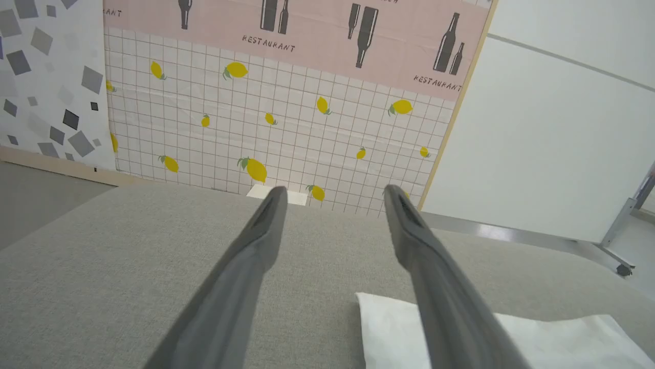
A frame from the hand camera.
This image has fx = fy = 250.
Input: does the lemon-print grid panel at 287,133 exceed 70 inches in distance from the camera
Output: No.
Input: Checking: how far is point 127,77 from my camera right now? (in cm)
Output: 89.7 centimetres.
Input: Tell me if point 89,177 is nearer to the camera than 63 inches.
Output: Yes.
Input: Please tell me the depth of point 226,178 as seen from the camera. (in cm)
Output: 104.5 centimetres.
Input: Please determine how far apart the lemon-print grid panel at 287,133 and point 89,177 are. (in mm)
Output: 902 millimetres.
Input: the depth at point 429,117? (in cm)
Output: 92.5 centimetres.
